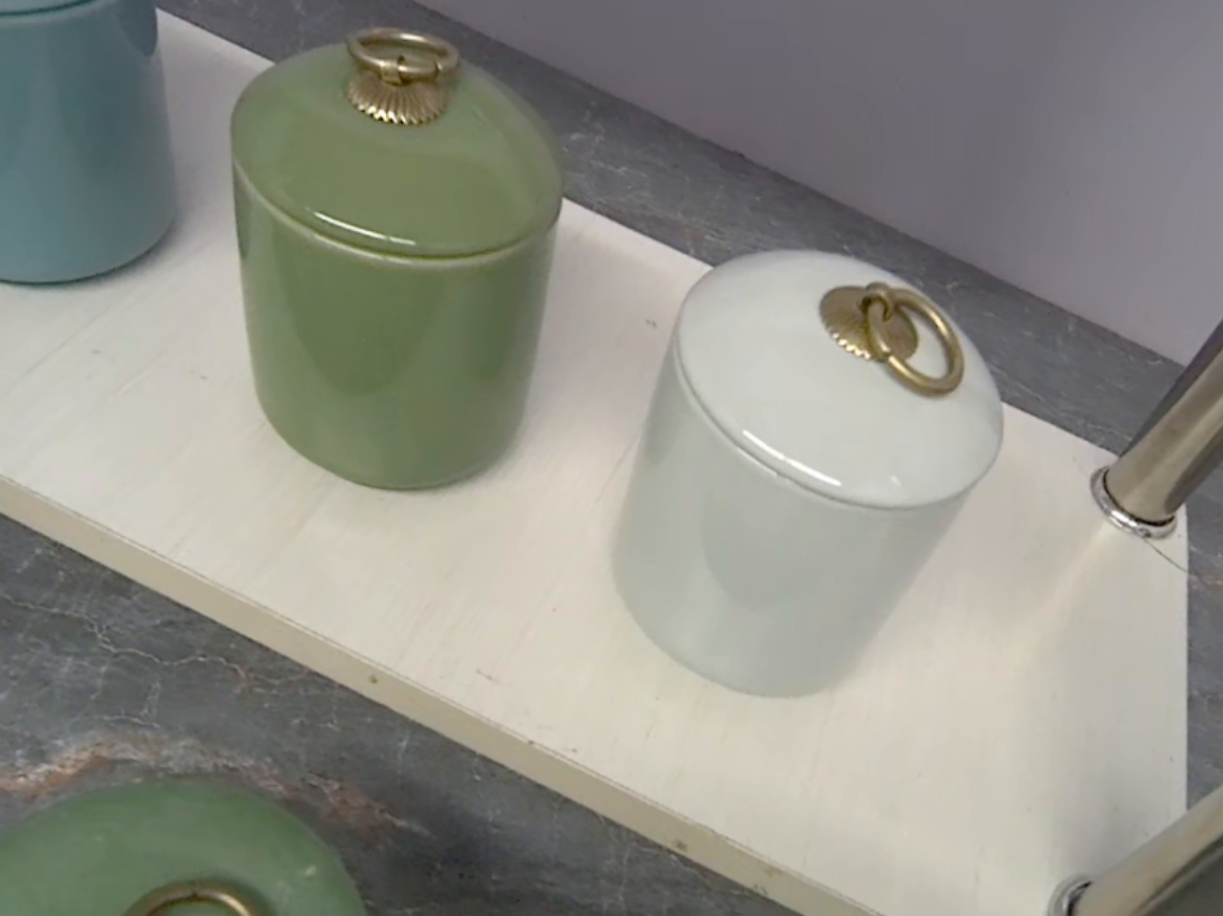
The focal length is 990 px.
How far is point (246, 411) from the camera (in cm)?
27.4
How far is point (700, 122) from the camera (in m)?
0.55
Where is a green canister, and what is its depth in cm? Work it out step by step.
Position in the image: (392, 162)
Opposite edges: (242, 269), (551, 248)
Size in the image = √((551 - 242)² + (269 - 248)²) = 310 px
Real size ≈ 7.1 cm
Distance from the camera = focal length · real size / size in the image = 990 · 7.1 / 310 = 22.7 cm
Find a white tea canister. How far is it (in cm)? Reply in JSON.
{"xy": [825, 426], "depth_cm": 19.9}
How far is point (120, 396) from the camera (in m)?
0.27
